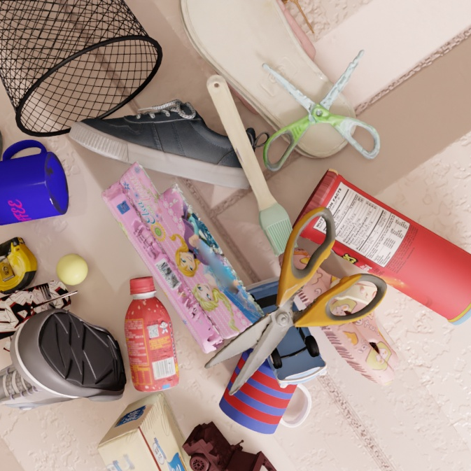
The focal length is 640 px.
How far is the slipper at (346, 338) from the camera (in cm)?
74.7
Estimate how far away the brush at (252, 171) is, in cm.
72.9
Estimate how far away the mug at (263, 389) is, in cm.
77.9
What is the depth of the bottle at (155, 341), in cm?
79.8
